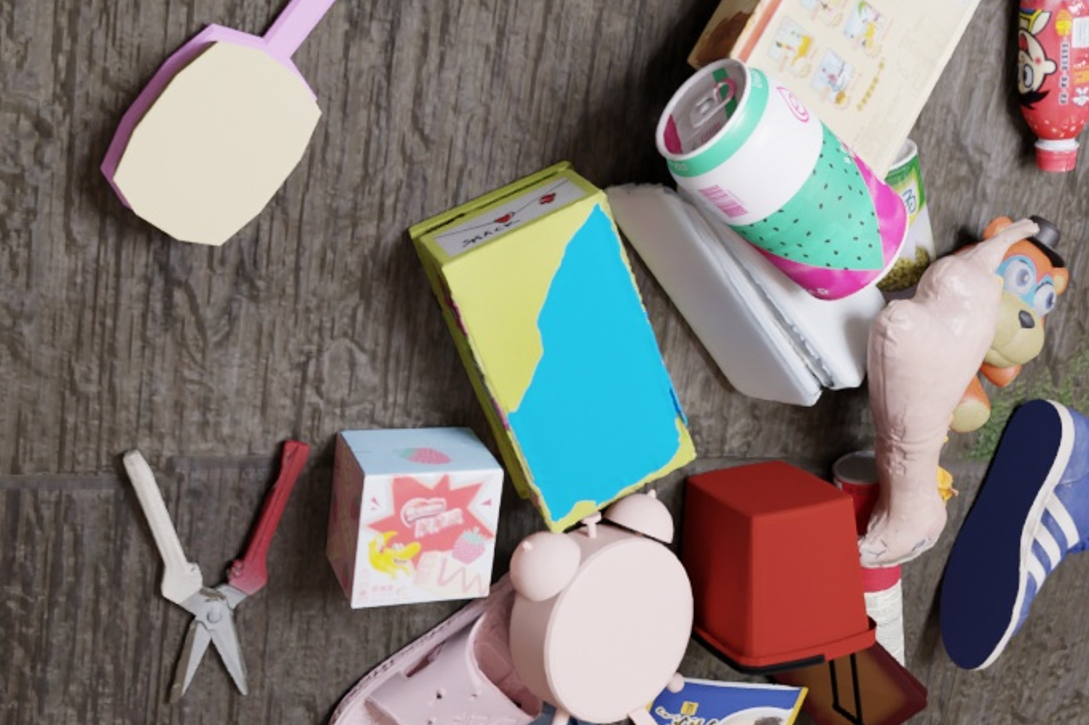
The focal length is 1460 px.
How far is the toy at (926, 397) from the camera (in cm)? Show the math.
Endpoints: (965, 248), (862, 566)
Actual size ≈ 24.6 cm
Size in the image = sqrt((965 - 862)^2 + (566 - 248)^2) = 334 px
Distance = focal length * actual size / size in the image = 1460 * 24.6 / 334 = 107.5 cm
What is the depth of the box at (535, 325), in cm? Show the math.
Endpoints: (497, 189), (626, 494)
Actual size ≈ 22.3 cm
Size in the image = sqrt((626 - 497)^2 + (494 - 189)^2) = 331 px
Distance = focal length * actual size / size in the image = 1460 * 22.3 / 331 = 98.4 cm
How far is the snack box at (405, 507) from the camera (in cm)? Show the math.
Endpoints: (412, 428), (412, 604)
Actual size ≈ 11.7 cm
Size in the image = 604 - 428 = 176 px
Distance = focal length * actual size / size in the image = 1460 * 11.7 / 176 = 97.1 cm
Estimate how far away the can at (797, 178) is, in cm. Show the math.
Endpoints: (675, 91), (890, 267)
Actual size ≈ 17.5 cm
Size in the image = sqrt((890 - 675)^2 + (267 - 91)^2) = 278 px
Distance = focal length * actual size / size in the image = 1460 * 17.5 / 278 = 91.9 cm
